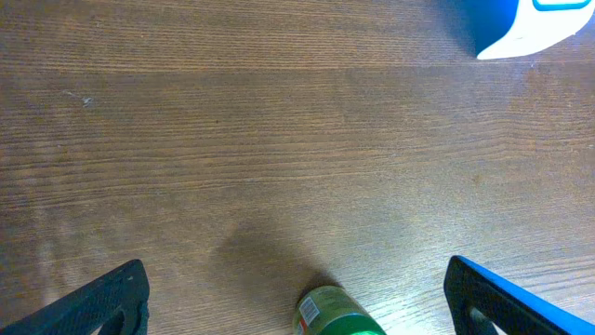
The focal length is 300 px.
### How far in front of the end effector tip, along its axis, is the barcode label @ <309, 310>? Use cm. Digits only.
11.2

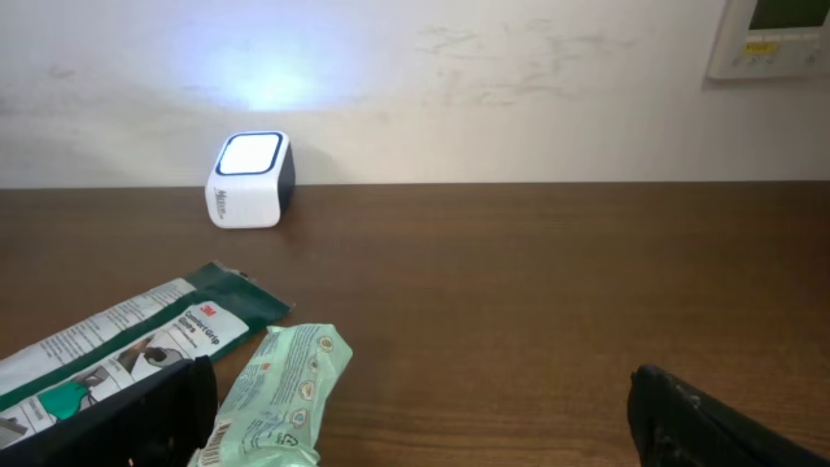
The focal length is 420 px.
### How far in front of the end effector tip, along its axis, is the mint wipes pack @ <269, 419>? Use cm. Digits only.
10.3

